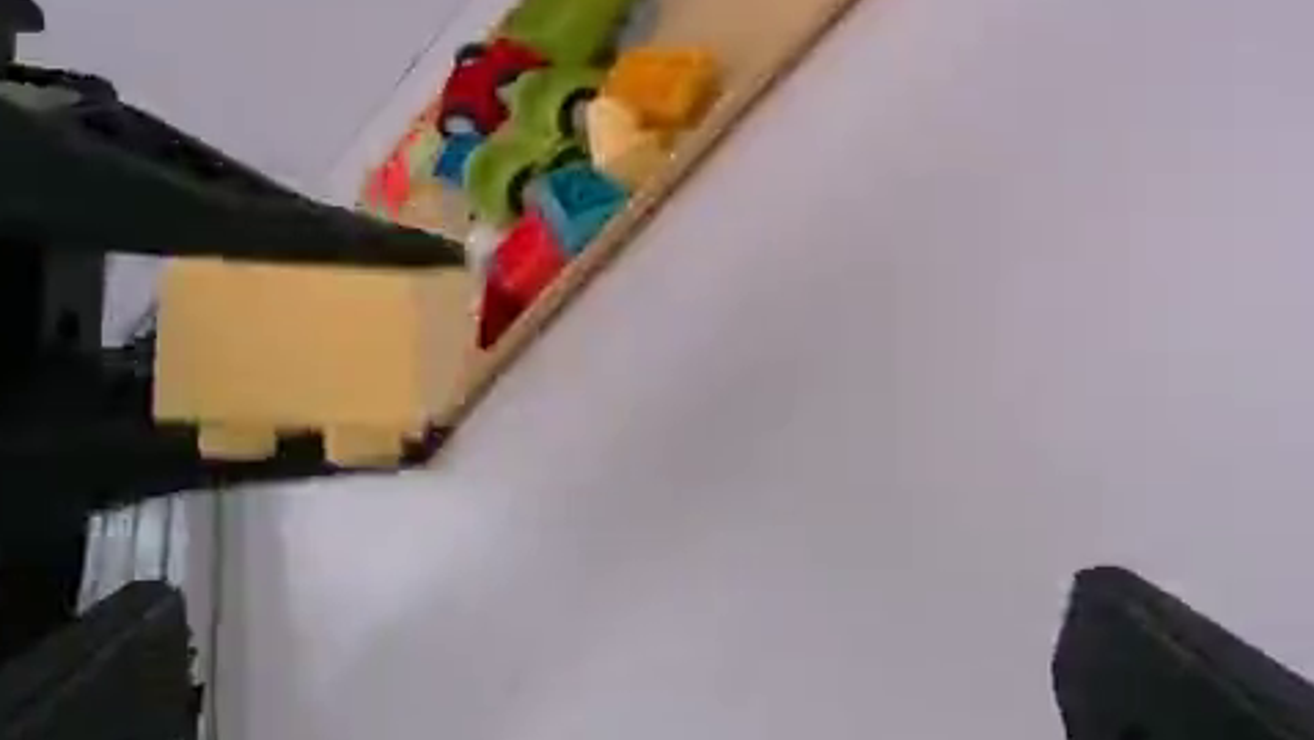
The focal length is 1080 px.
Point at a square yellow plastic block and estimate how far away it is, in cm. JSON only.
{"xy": [262, 345], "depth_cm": 13.1}
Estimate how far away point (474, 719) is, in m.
0.425
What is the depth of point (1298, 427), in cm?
26.6
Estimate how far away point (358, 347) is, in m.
0.131
